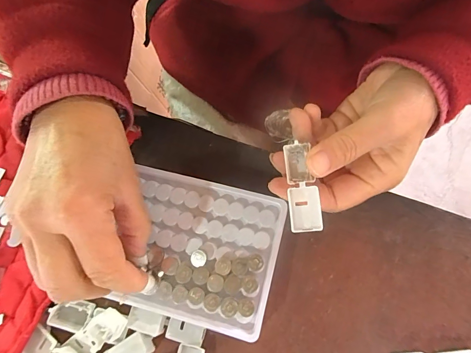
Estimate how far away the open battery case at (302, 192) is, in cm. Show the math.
Edge pixels: (297, 141), (307, 232)
True span ≈ 5.9 cm
Apparent span = √((307 − 297)² + (232 − 141)²) = 92 px
Focal length ≈ 320 px
Depth = focal length × true span / apparent span = 320 × 5.9 / 92 = 20.5 cm
